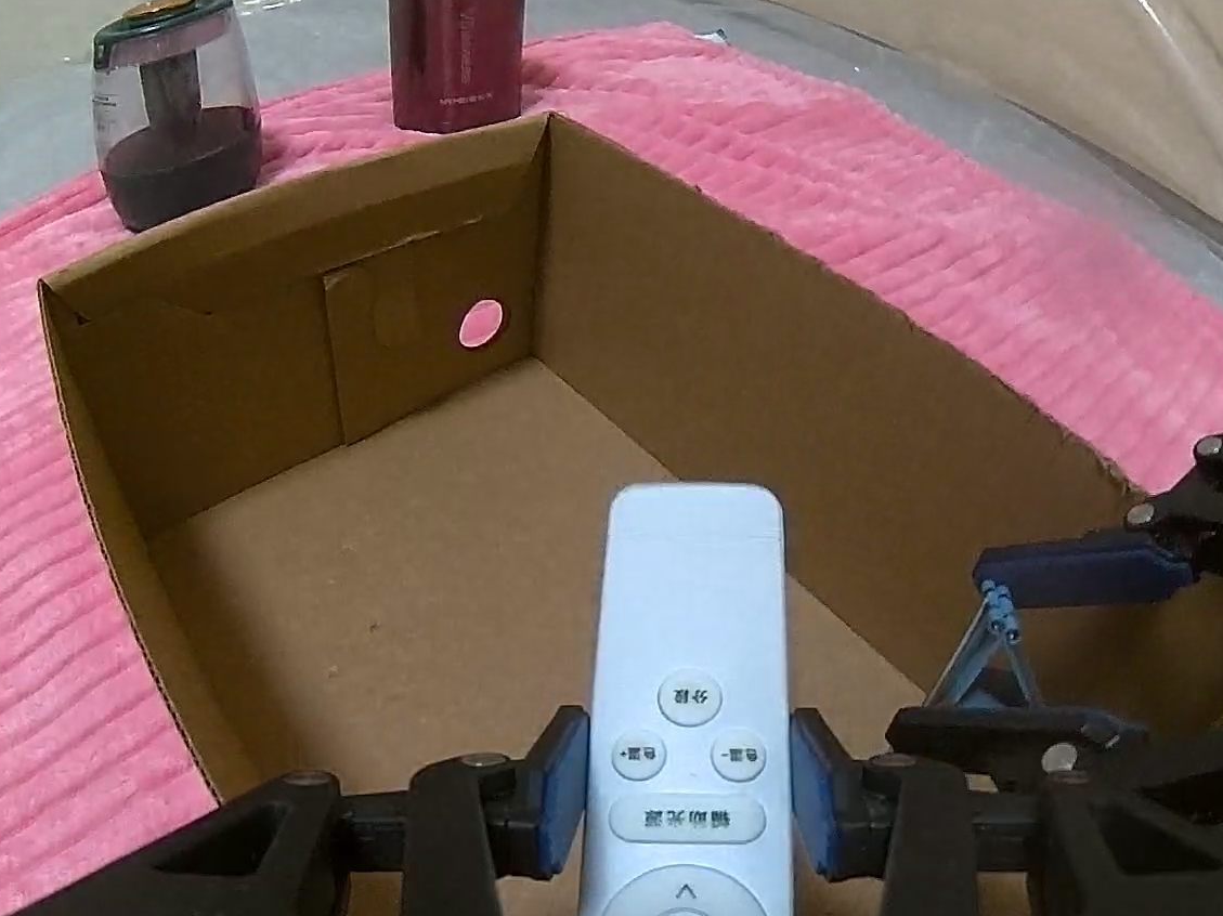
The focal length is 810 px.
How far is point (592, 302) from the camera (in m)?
0.34
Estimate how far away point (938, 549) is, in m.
0.26
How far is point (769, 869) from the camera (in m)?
0.13
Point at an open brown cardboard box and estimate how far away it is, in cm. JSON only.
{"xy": [116, 447], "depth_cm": 24.0}
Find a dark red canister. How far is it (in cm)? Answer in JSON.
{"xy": [456, 22], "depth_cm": 51.9}
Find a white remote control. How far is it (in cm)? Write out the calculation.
Position in the image: (691, 664)
Edges: (589, 714), (790, 714)
Apparent size = 790 − 589 = 201 px
True size ≈ 3.7 cm
Depth = focal length × true size ÷ apparent size = 810 × 3.7 ÷ 201 = 14.9 cm
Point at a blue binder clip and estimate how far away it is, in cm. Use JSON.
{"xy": [984, 664], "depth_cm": 17.6}
